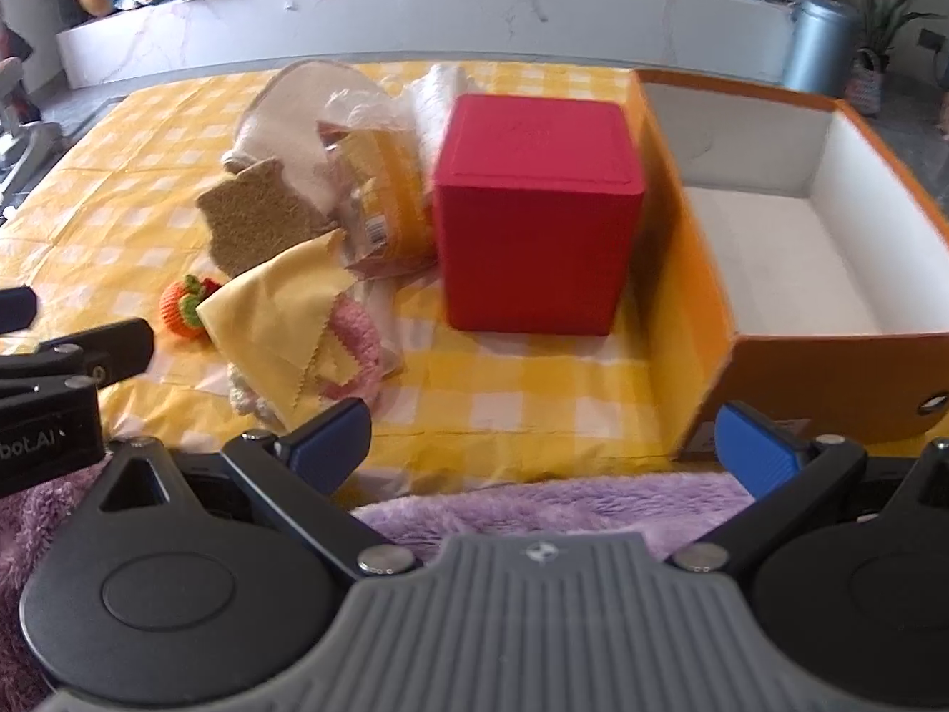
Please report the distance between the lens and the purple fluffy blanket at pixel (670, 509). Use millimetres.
223 millimetres
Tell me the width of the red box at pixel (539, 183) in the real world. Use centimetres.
11.4 centimetres
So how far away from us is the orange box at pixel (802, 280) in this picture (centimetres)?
42.2 centimetres
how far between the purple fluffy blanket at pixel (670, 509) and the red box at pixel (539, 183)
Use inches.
7.0 inches
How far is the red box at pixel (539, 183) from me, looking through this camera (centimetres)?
28.7 centimetres
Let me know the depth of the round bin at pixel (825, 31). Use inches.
58.9 inches
